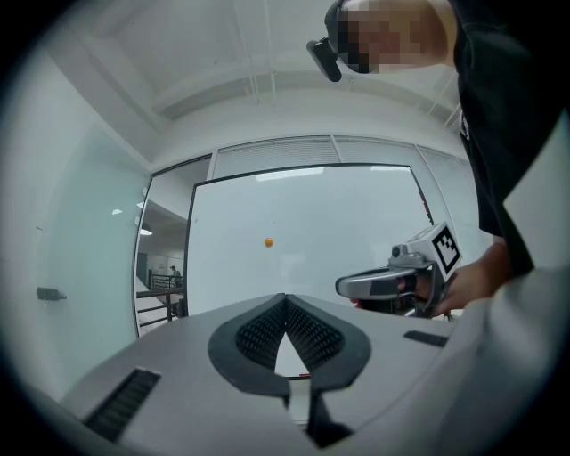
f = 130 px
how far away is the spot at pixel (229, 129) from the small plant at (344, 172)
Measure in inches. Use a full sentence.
The camera can't see the small plant from here.

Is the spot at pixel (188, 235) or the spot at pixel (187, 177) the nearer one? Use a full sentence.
Between the spot at pixel (188, 235) and the spot at pixel (187, 177), the one closer to the camera is the spot at pixel (188, 235).

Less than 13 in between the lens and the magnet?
no

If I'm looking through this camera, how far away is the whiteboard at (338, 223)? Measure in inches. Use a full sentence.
The picture puts the whiteboard at (338, 223) at a depth of 20.1 in.

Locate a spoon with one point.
No spoon in view, so I can't say.

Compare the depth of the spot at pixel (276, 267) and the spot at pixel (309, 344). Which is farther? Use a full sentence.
Comparing how far the spot at pixel (276, 267) and the spot at pixel (309, 344) are from the camera, the farther is the spot at pixel (276, 267).

